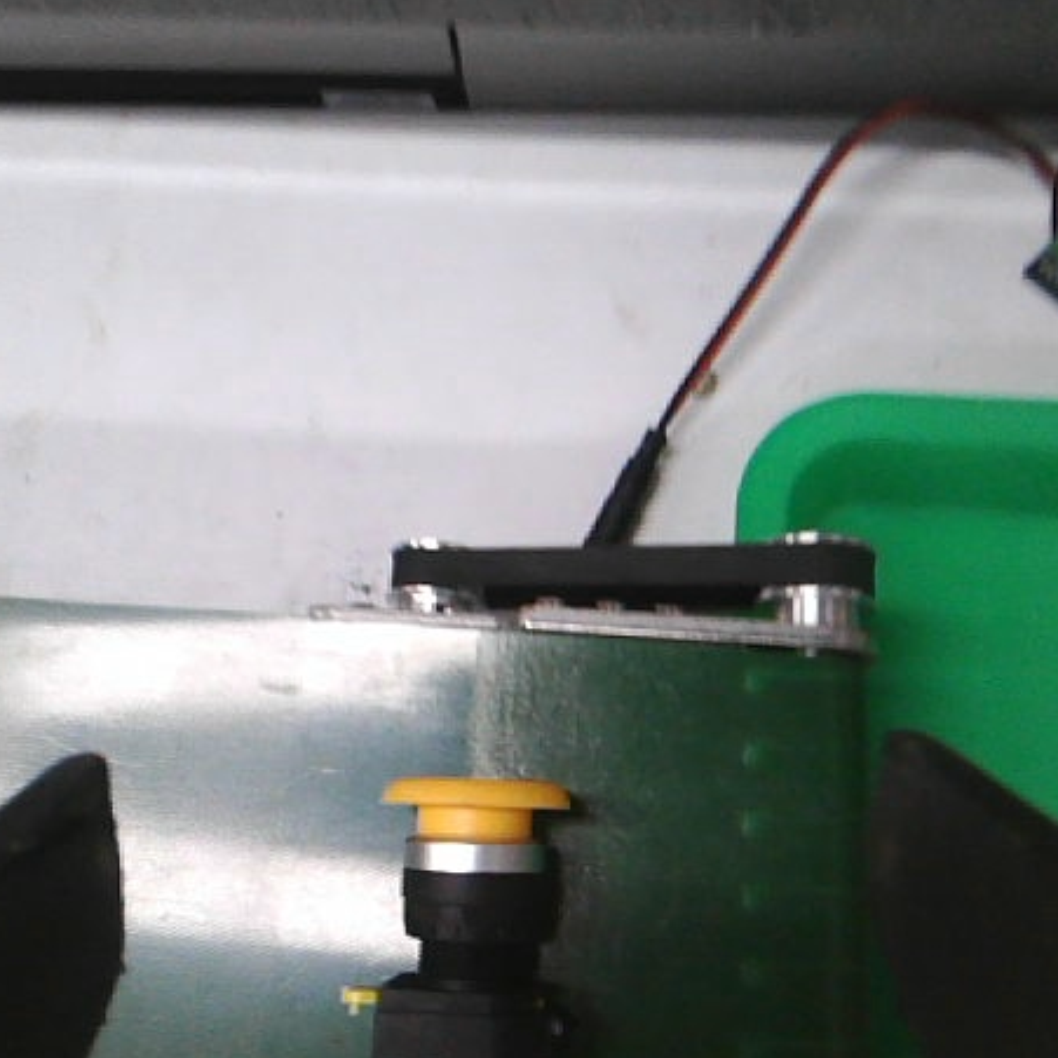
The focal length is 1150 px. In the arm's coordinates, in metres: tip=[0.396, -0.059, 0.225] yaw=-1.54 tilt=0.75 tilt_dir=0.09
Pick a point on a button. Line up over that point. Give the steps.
Button: at (475, 923)
Spot straight below the gripper: (550, 913)
Error right in the picture ≈ -0.014 m
Error up in the picture ≈ -0.003 m
Picture right, in the arm's axes = (cos(yaw), sin(yaw)) = (cos(-1.54), sin(-1.54)) = (0.031, -1.000)
Picture up, in the arm's axes = (-sin(yaw), cos(yaw)) = (1.000, 0.031)
Move = error right × picture right + error up × picture up = -0.014 × (0.031, -1.000) + (-0.003) × (1.000, 0.031) = (-0.003, 0.014) m
Goal = tip + move = (0.396, -0.059) + (-0.003, 0.014) = (0.393, -0.045) m
Distance to move = √((-0.003)² + 0.014²) = 0.014 m
Lined up already (within 0.02 m)? 0.014 < 0.02, so yes
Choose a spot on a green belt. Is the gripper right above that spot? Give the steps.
Green belt: at (216, 758)
Spot straight below the gripper: (550, 913)
Error right in the picture ≈ -0.074 m
Error up in the picture ≈ 0.034 m
Picture right, in the arm's axes = (cos(yaw), sin(yaw)) = (cos(-1.54), sin(-1.54)) = (0.031, -1.000)
Picture up, in the arm's axes = (-sin(yaw), cos(yaw)) = (1.000, 0.031)
Move = error right × picture right + error up × picture up = -0.074 × (0.031, -1.000) + 0.034 × (1.000, 0.031) = (0.032, 0.075) m
Goal = tip + move = (0.396, -0.059) + (0.032, 0.075) = (0.428, 0.016) m
Distance to move = √(0.032² + 0.075²) = 0.082 m
Lined up (within 0.02 m)? 0.082 ≥ 0.02, so no
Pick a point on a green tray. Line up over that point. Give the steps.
Green tray: at (1012, 592)
Spot straight below the gripper: (550, 913)
Error right in the picture ≈ 0.129 m
Error up in the picture ≈ 0.086 m
Picture right, in the arm's axes = (cos(yaw), sin(yaw)) = (cos(-1.54), sin(-1.54)) = (0.031, -1.000)
Picture up, in the arm's axes = (-sin(yaw), cos(yaw)) = (1.000, 0.031)
Move = error right × picture right + error up × picture up = 0.129 × (0.031, -1.000) + 0.086 × (1.000, 0.031) = (0.090, -0.126) m
Goal = tip + move = (0.396, -0.059) + (0.090, -0.126) = (0.486, -0.185) m
Distance to move = √(0.090² + (-0.126)²) = 0.155 m
Lined up already (within 0.02 m)? 0.155 ≥ 0.02, so no
